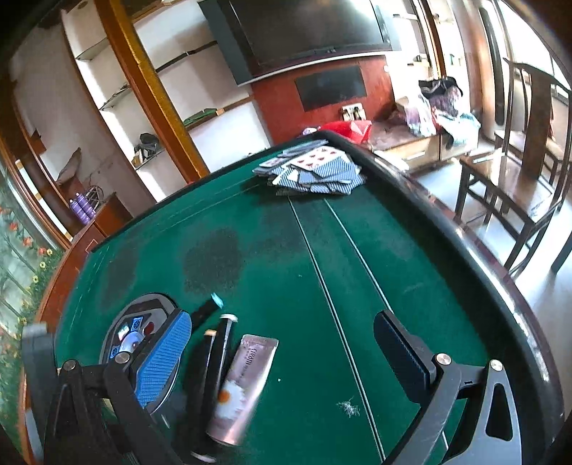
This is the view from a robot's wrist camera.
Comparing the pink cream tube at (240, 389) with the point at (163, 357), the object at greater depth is the pink cream tube at (240, 389).
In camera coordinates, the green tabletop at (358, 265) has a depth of 211 mm.
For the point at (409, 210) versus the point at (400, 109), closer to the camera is the point at (409, 210).
